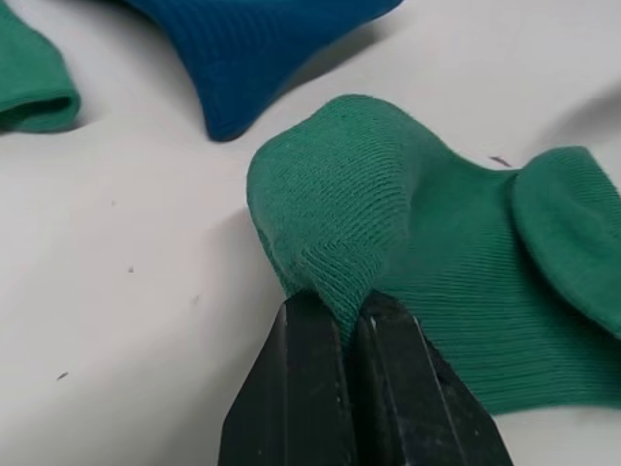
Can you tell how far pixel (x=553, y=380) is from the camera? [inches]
About 5.1 inches from the camera.

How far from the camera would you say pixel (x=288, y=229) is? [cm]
Close to 9.5 centimetres.

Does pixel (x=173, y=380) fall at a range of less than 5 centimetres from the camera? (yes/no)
No

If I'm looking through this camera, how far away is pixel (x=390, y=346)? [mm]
73 millimetres from the camera.

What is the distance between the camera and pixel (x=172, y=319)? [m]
It's 0.125 metres away.

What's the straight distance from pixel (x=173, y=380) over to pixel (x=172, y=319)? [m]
~0.015 metres

